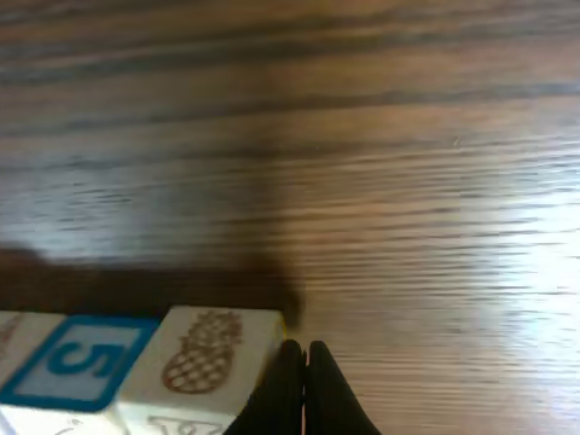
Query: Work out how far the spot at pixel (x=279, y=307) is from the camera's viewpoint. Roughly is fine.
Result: approx. 10 cm
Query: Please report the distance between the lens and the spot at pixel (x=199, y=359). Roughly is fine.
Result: approx. 9 cm
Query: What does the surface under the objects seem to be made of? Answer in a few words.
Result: Wood, or a wood-grain finish
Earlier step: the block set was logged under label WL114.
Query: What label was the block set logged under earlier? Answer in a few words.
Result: WL114
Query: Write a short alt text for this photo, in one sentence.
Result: A blurry close-up of a few printed blocks beside a dark gripper tip on a brown wood-grain surface.
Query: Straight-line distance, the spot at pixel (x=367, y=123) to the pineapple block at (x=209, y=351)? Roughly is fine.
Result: approx. 6 cm
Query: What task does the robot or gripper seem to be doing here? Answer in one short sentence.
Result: It seems to be moving in to pick up or arrange small blocks on a table.
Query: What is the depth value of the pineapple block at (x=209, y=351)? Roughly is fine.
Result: approx. 9 cm
